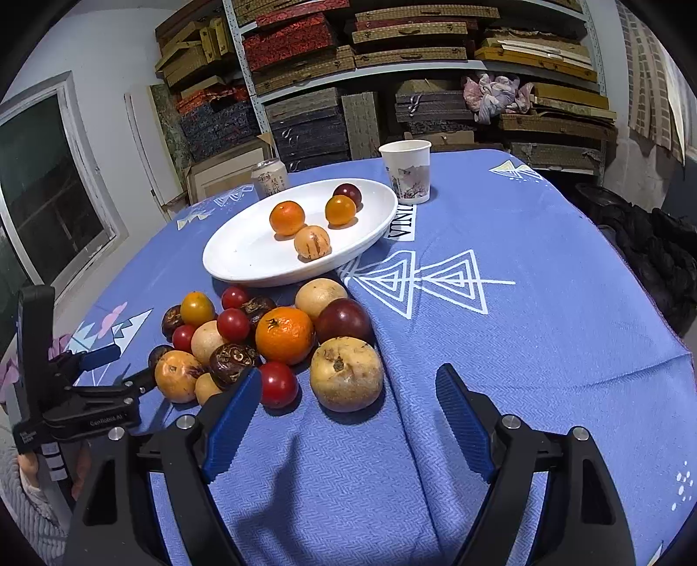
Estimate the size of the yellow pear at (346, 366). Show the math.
Real size ~ 4.5 cm
Endpoints: (345, 336), (348, 412)
Size in pixels = sqrt((348 - 345)**2 + (412 - 336)**2) = 76 px
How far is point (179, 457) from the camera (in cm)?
5.1
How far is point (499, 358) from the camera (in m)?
0.157
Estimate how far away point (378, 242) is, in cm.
29.4
